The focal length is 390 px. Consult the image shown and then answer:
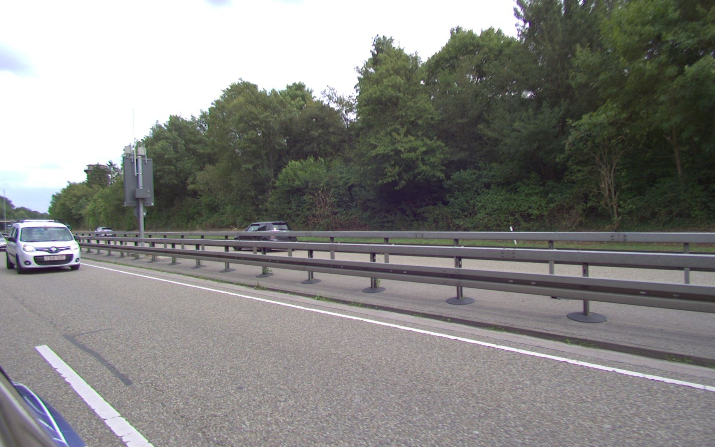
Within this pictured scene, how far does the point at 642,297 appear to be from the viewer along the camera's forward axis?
4861mm

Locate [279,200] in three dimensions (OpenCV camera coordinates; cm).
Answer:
(-793, -229, 3971)

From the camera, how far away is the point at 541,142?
68.9 feet

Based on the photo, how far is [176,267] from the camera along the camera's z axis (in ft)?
47.2

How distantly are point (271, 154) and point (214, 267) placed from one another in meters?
30.0

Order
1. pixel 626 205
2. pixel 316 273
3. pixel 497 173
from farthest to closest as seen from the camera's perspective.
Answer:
pixel 497 173, pixel 626 205, pixel 316 273

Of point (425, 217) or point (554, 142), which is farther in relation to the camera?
point (425, 217)

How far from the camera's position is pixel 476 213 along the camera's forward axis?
2455cm

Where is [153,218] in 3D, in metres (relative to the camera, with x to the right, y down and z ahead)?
(-33.94, -0.78, 64.35)

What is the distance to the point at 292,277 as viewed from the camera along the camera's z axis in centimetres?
1054

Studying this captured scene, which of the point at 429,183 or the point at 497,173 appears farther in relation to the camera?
the point at 429,183

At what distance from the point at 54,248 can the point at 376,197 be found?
65.5 feet

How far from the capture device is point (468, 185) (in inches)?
980

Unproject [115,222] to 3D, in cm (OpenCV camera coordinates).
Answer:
(-4834, -10, 7745)

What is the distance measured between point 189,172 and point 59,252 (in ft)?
132

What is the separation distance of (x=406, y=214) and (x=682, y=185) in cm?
1576

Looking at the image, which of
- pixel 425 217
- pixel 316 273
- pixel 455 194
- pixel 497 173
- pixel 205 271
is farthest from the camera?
pixel 425 217

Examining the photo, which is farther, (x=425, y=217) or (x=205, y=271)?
(x=425, y=217)

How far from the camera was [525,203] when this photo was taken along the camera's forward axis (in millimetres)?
22449

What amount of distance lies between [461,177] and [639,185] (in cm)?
934

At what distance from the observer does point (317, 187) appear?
113 ft

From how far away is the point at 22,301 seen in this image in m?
8.34

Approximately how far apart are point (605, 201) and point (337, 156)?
28883 mm
